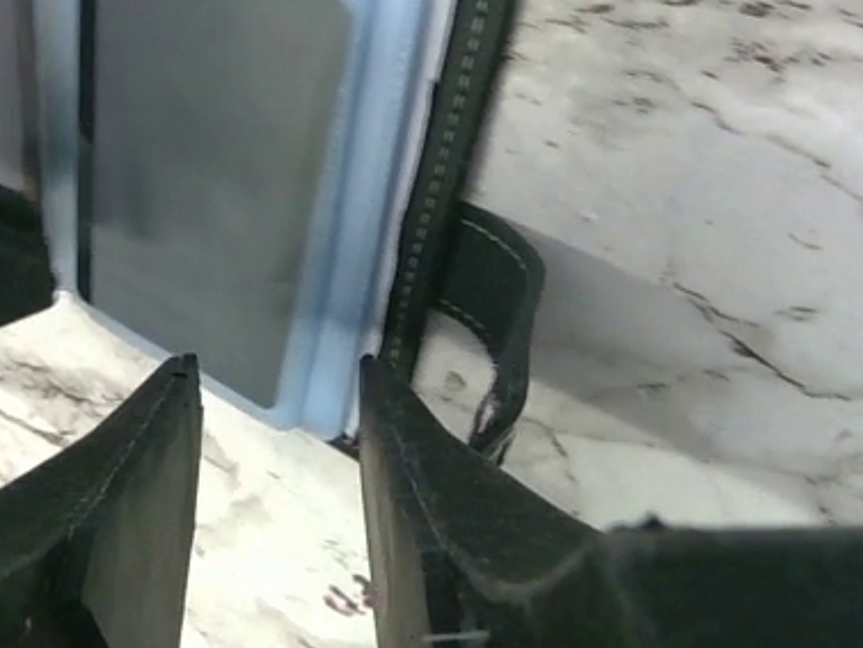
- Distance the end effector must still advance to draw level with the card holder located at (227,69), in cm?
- Approximately 4.0 centimetres.
